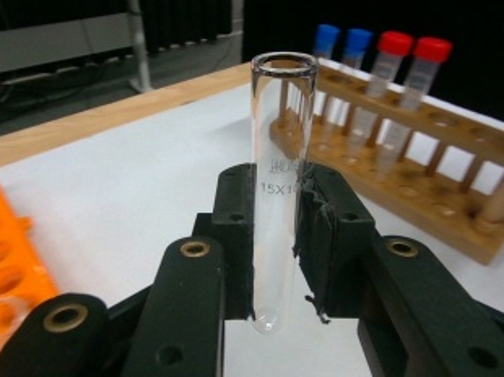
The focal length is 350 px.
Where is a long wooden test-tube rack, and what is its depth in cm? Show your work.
Location: (470, 218)
Edge pixels: (404, 218), (445, 111)
Size in the image = sqrt((445 - 404)^2 + (218 - 111)^2) = 115 px
Real size ≈ 8.9 cm
Depth = focal length * real size / size in the image = 350 * 8.9 / 115 = 27.1 cm
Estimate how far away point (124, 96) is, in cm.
179.0
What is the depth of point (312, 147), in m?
0.349
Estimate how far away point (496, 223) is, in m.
0.259
